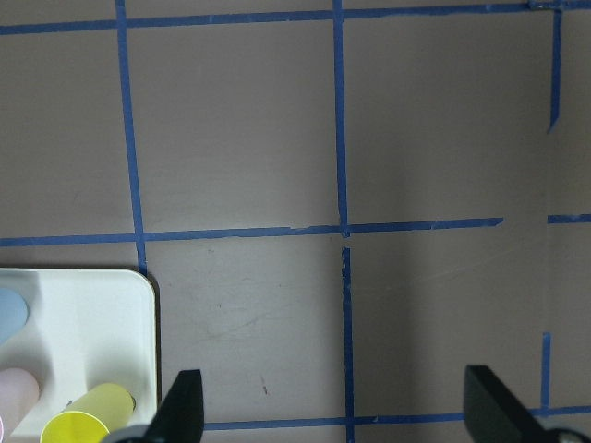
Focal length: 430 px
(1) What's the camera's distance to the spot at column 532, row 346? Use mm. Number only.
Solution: 519
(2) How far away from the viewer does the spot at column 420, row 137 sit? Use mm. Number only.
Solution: 488
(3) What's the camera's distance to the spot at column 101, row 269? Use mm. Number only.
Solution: 502
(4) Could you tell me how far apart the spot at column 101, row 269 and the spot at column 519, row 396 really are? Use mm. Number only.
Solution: 529
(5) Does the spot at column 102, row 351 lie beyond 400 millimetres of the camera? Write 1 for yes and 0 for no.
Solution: 1
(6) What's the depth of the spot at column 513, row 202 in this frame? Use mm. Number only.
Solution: 497
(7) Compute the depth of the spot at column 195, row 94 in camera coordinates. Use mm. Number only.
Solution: 481
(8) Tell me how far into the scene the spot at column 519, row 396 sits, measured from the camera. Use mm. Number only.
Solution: 526
